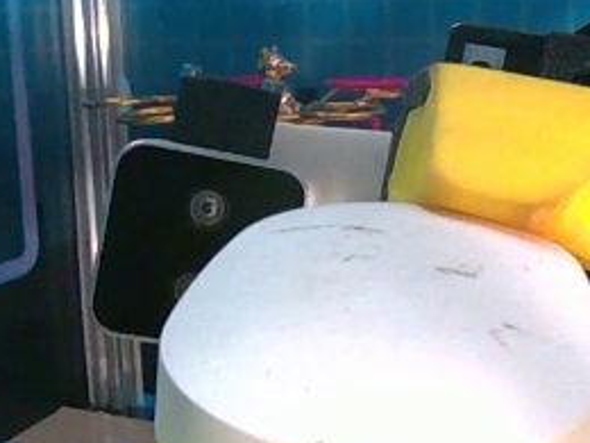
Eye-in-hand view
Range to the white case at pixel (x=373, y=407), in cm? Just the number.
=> 6.4
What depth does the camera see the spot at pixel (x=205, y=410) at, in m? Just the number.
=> 0.066
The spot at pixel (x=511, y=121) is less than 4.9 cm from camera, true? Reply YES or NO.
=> NO
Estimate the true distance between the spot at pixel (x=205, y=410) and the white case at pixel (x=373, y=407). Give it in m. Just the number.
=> 0.012
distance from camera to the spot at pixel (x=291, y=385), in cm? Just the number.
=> 6.6
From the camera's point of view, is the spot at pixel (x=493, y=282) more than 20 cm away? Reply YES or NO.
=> NO
